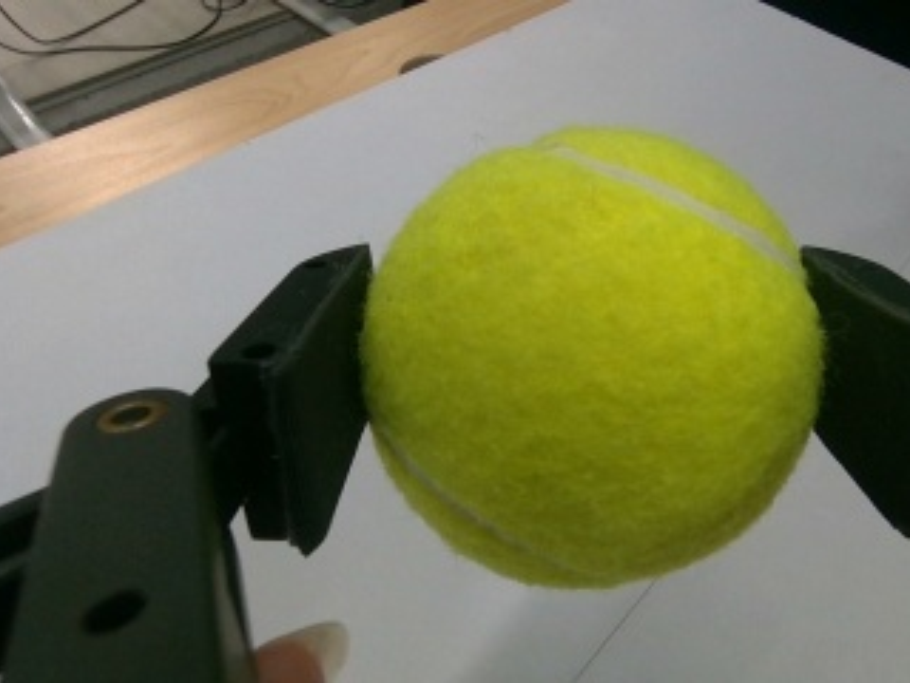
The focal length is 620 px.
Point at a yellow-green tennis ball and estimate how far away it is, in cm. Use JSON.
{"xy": [590, 331], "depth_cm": 7.5}
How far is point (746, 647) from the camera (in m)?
0.202
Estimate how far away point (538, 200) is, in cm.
8.1
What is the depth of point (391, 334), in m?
0.088
